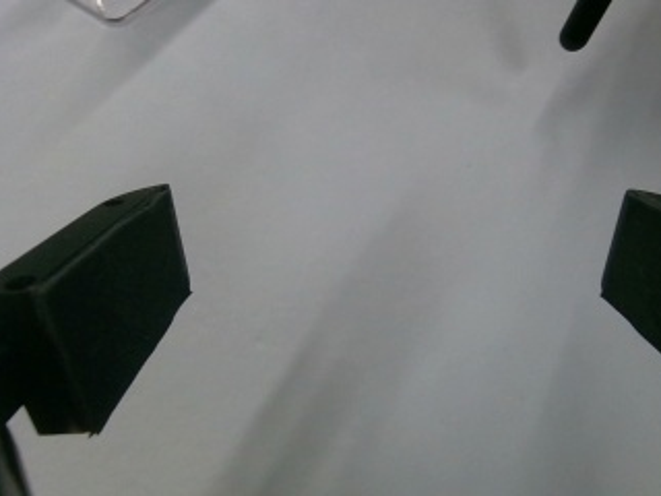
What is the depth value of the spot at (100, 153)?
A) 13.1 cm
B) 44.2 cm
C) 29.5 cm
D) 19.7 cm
D
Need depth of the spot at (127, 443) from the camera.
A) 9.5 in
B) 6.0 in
B
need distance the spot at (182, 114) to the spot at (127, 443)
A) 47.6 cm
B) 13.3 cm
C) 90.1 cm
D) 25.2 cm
B
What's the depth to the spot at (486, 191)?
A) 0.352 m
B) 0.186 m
B
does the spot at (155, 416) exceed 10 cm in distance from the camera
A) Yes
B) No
A
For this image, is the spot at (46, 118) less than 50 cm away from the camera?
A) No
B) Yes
B
